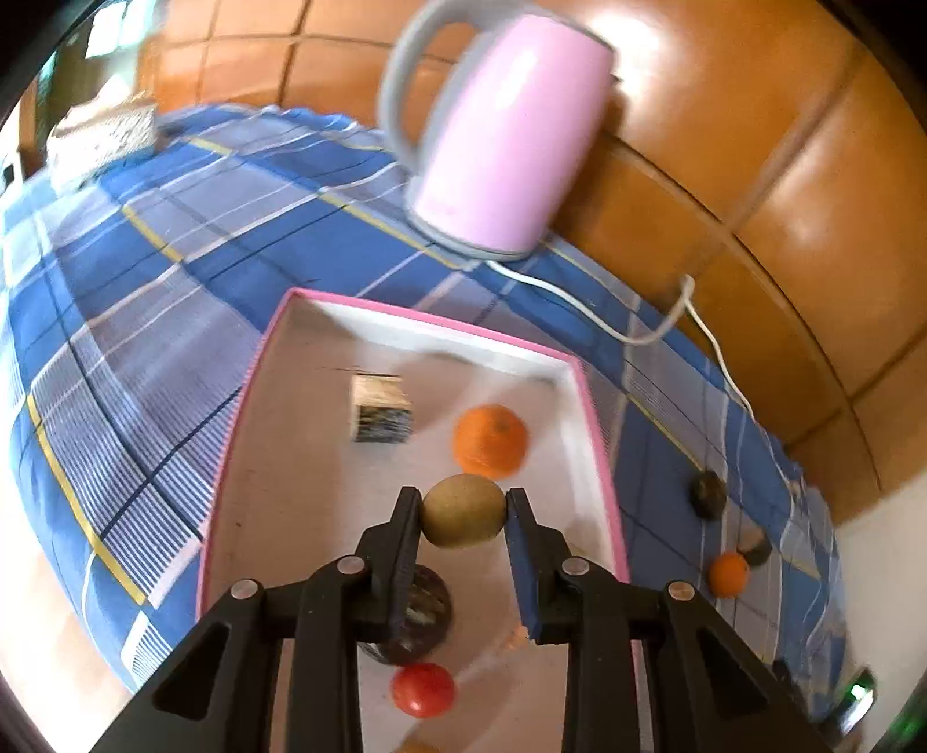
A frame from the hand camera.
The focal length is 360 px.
If x were measured rightward from the left edge, which of the dark fruit at <707, 494> and the image centre would have the higher x, the object or the centre?
(A) the object
(B) the centre
A

Which way should the dark fruit at <707, 494> be pushed to move it toward the nearest side edge of the photo, left or right?
(A) left
(B) right
B

If an ultrasonic sensor beside the lens pinged both, which echo would return last: the kiwi or the dark fruit at <707, 494>?
(A) the kiwi
(B) the dark fruit
B

After applying np.flipud to the image, which would appear lower, the red tomato at <423, 690> or the kiwi?
(A) the red tomato
(B) the kiwi
B

Would the small printed cube at <381, 416> need a longer hook than the kiwi to pull it in to the camera?
(A) no
(B) yes
B

